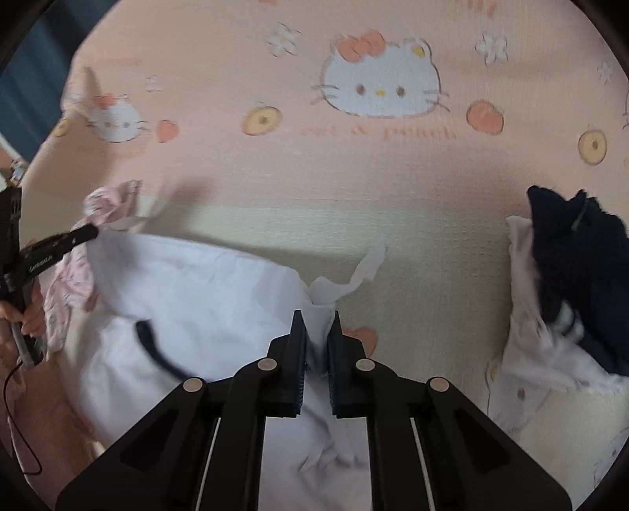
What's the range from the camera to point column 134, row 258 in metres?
0.227 meters from the camera.
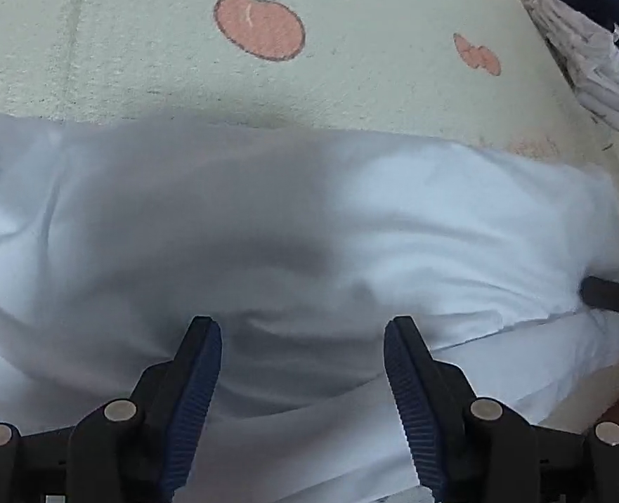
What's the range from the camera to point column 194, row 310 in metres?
0.139 meters from the camera.
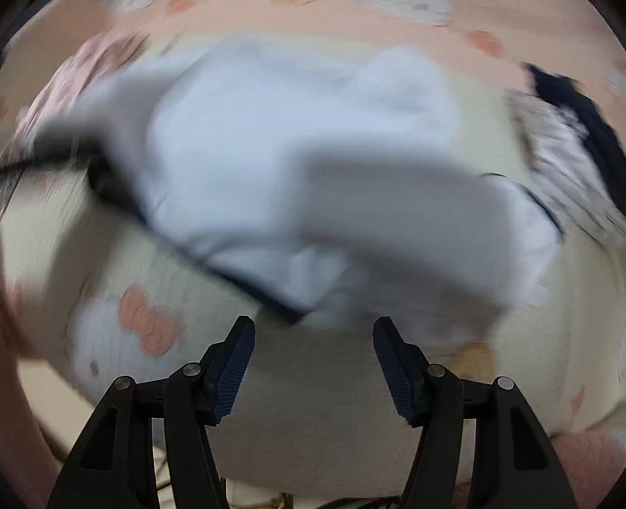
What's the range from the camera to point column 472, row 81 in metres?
0.227 meters from the camera.
